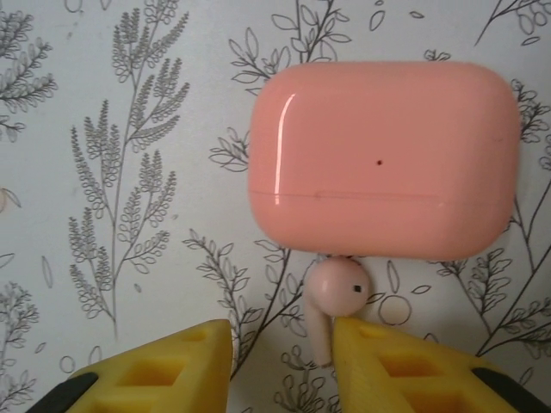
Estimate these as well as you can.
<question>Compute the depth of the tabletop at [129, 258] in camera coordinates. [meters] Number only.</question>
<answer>0.106</answer>
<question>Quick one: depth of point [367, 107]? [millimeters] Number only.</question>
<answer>70</answer>
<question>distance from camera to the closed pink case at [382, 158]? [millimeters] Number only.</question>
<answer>70</answer>
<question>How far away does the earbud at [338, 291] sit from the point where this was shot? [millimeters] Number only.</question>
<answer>88</answer>
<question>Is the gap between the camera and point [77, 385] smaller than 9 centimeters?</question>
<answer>Yes</answer>
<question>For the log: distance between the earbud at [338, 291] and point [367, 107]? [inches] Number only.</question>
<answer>1.8</answer>
